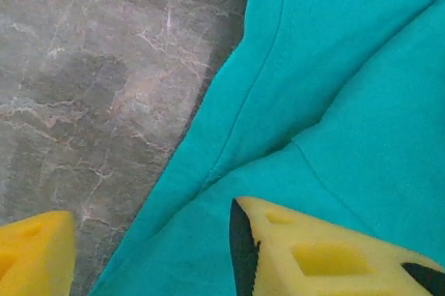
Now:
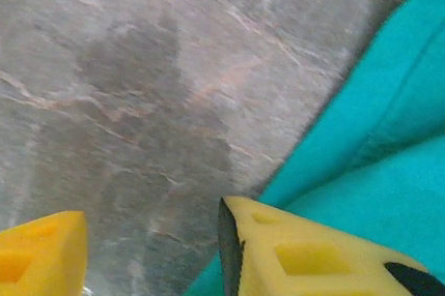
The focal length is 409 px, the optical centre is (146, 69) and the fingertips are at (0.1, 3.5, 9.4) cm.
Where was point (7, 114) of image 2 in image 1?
out of view
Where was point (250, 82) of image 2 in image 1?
[159, 90]
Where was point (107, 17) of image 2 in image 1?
[41, 42]
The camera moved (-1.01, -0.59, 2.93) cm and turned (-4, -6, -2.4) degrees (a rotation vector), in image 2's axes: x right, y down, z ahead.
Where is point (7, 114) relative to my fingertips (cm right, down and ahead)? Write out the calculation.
Same point in image 1: out of view, so can't triangulate
Depth by eye ≈ 11.7 cm
Right of the camera = (x - centre x) * depth / focal length = (7 - 146) * 11.7 / 409 = -4.0 cm
Down from the camera = (y - centre y) * depth / focal length = (114 - 69) * 11.7 / 409 = 1.3 cm
Offset = (right, down, depth) - fingertips = (-4.0, 1.3, 11.7) - (0.1, 3.5, 9.4) = (-4.1, -2.2, 2.3) cm
Between the fingers? no
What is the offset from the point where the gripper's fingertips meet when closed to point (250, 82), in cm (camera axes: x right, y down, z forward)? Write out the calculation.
Same point in image 1: (159, 90)
Lens distortion: small
Without the rotation = (159, 90) rotated by (4, 6, 2.4) degrees = (202, 63)
Disparity in x = 202 - 250 = -48 px
Pixels from centre = 202 - 146 = 56 px
Depth = (focal length * move right - pixels from centre * move ahead) / disparity = (409 * (-1.01) - 56 * 2.93) / (-48) = (-413.09 - 164.08) / (-48) = -577.17 / (-48) = 12.0 cm
Right of the camera = (x - centre x) * depth / focal length = (250 - 146) * 12.0 / 409 = 3.1 cm
Down from the camera = (y - centre y) * depth / focal length = (82 - 69) * 12.0 / 409 = 0.4 cm
Offset = (right, down, depth) - fingertips = (3.1, 0.4, 12.0) - (0.1, 3.5, 9.4) = (3.0, -3.1, 2.6) cm
Between the fingers? no
